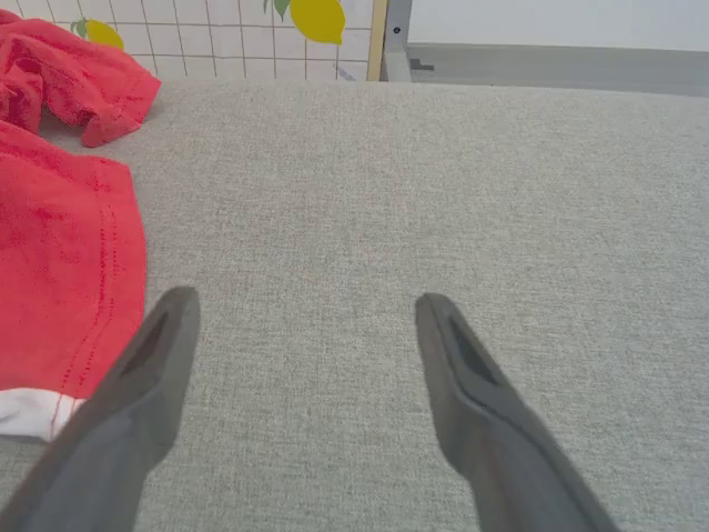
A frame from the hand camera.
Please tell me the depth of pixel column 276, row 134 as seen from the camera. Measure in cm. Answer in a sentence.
Its depth is about 31.3 centimeters.
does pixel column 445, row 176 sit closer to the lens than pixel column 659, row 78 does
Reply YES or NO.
YES
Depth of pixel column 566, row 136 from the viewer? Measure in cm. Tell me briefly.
33.4 centimeters, roughly.
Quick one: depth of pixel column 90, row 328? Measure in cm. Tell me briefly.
Approximately 20.0 centimeters.
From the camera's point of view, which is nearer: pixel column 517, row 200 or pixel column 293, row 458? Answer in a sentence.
I'd say pixel column 293, row 458.
